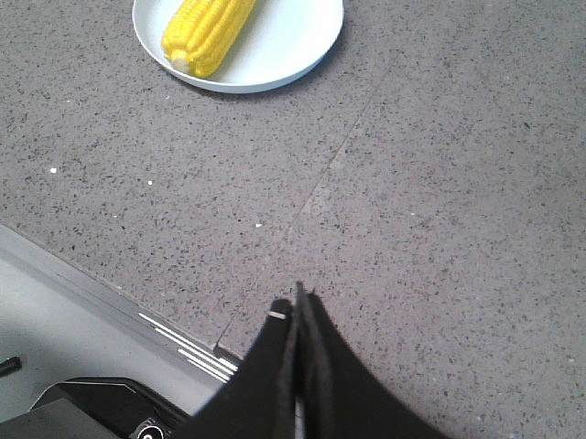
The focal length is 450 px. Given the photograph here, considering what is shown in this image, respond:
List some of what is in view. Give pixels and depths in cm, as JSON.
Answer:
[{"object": "plate", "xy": [293, 41], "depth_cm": 40.6}, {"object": "corn", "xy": [208, 31], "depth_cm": 34.7}]

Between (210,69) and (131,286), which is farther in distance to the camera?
(210,69)

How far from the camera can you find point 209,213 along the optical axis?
0.33 metres

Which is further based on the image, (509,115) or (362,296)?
(509,115)

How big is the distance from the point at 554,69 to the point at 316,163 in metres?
0.24

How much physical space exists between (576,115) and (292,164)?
24.2 centimetres

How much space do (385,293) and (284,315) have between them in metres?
0.21

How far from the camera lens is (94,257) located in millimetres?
307

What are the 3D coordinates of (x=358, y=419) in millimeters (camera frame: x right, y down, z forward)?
(10, 30, 65)

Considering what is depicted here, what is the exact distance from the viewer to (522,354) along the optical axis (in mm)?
287

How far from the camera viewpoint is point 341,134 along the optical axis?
362 mm

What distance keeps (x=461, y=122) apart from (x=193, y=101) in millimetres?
221

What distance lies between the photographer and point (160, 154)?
1.141 ft

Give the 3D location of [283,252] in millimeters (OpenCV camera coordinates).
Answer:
(-5, 31, 313)

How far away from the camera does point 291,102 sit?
0.38 m

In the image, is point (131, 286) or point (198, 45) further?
point (198, 45)

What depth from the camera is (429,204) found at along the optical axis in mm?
335

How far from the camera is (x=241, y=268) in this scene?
307 millimetres
